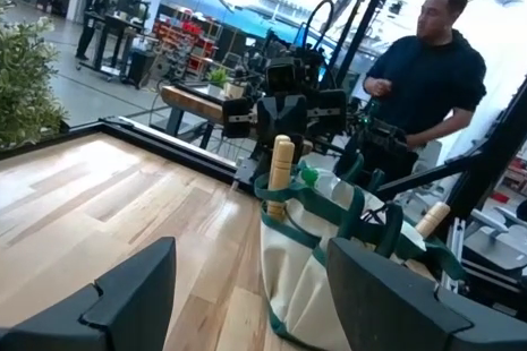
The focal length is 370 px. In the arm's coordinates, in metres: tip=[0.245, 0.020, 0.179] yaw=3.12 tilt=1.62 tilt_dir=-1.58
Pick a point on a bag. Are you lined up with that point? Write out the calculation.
Bag: at (321, 220)
Going straight down, the gripper lands: below the image
Gap right in the image ≈ 0.111 m
Gap up in the image ≈ 0.235 m
Image right, in the arm's axes = (cos(yaw), sin(yaw)) = (cos(3.12), sin(3.12)) = (-1.000, 0.022)
Image up, in the arm's axes = (-sin(yaw), cos(yaw)) = (-0.022, -1.000)
Move = gap right · image right + gap up · image up = 0.111 · (-1.000, 0.022) + 0.235 · (-0.022, -1.000) = (-0.116, -0.233) m
Target = tip + move = (0.245, 0.020) + (-0.116, -0.233) = (0.129, -0.213) m
Length of the move = √((-0.116)² + (-0.233)²) = 0.260 m
Lined up (within 0.02 m)? 0.260 ≥ 0.02, so no
